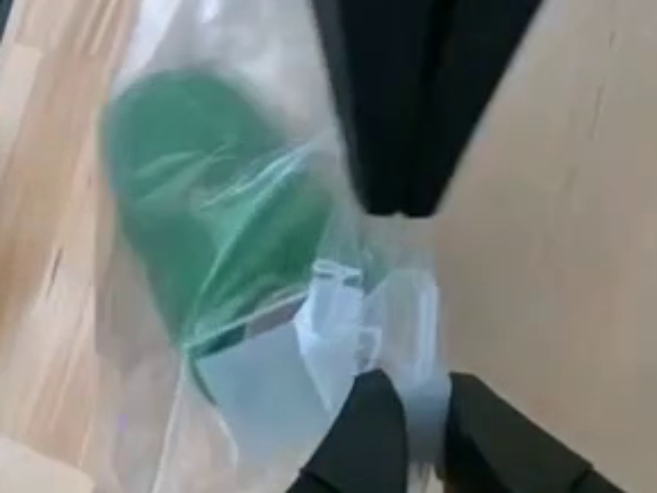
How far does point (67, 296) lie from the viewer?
0.795 feet

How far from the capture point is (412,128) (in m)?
0.084

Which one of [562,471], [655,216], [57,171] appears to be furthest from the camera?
[57,171]

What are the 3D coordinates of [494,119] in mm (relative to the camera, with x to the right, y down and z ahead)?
(44, -33, 196)

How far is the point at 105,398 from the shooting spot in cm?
22.9

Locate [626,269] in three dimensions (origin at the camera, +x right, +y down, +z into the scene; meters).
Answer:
(0.072, 0.006, 0.176)

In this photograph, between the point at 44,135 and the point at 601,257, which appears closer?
the point at 601,257

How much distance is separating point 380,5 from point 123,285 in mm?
175

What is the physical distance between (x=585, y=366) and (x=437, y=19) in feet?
0.394

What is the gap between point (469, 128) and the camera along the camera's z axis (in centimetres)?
8.5

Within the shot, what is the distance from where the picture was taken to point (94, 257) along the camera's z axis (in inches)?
9.46

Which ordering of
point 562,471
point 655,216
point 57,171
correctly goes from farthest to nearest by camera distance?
point 57,171 > point 655,216 > point 562,471

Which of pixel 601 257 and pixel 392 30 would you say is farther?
pixel 601 257

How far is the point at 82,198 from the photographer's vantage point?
9.73 inches

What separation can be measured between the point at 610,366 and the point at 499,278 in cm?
3.5

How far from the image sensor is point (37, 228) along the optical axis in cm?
25.2

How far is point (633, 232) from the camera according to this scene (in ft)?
0.581

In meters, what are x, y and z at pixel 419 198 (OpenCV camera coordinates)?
(0.011, -0.006, 0.088)

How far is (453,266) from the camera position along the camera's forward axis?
193 mm

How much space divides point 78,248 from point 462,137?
0.187m

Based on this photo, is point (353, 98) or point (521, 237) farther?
point (521, 237)

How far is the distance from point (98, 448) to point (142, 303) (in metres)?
0.047

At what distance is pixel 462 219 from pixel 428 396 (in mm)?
102
